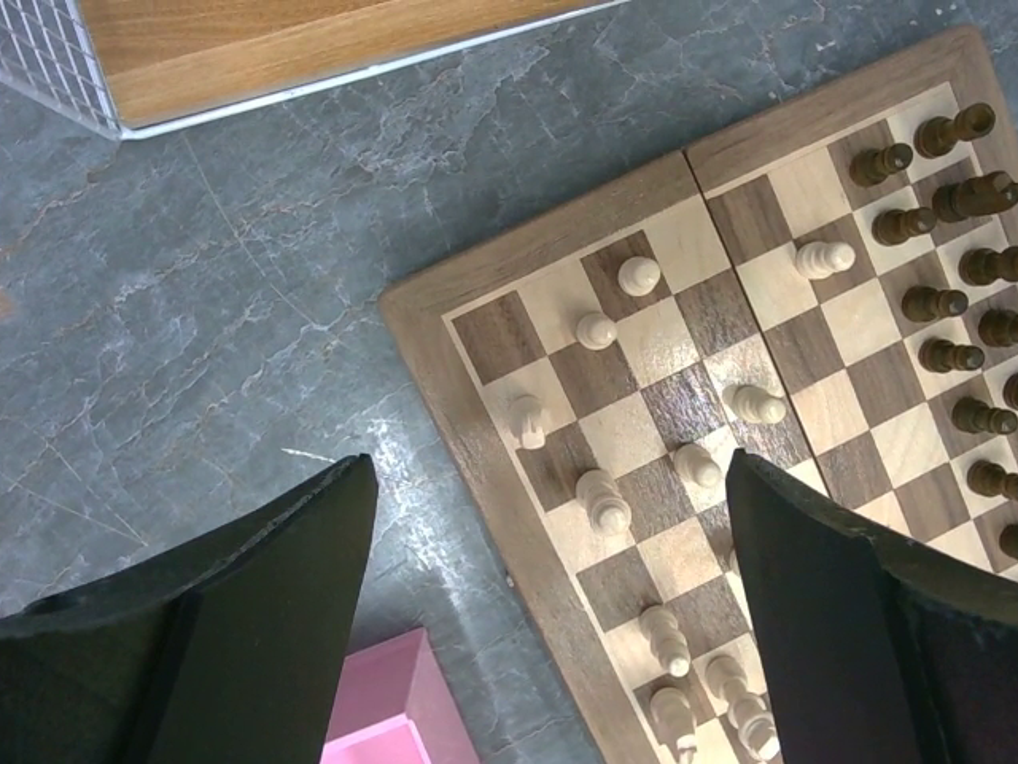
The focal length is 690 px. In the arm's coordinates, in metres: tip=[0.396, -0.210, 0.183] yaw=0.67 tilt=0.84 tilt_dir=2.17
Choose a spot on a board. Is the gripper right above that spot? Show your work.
Board: at (719, 207)
Going straight down, the gripper lands at: (528, 414)
Error right in the picture ≈ 0.082 m
Error up in the picture ≈ 0.087 m
Picture right, in the arm's axes = (cos(yaw), sin(yaw)) = (cos(0.67), sin(0.67)) = (0.784, 0.621)
Picture up, in the arm's axes = (-sin(yaw), cos(yaw)) = (-0.621, 0.784)
Move = error right · picture right + error up · picture up = 0.082 · (0.784, 0.621) + 0.087 · (-0.621, 0.784) = (0.010, 0.119) m
Goal = tip + move = (0.396, -0.210) + (0.010, 0.119) = (0.406, -0.091) m
Length of the move = √(0.010² + 0.119²) = 0.119 m
Lined up (within 0.02 m)? 0.119 ≥ 0.02, so no
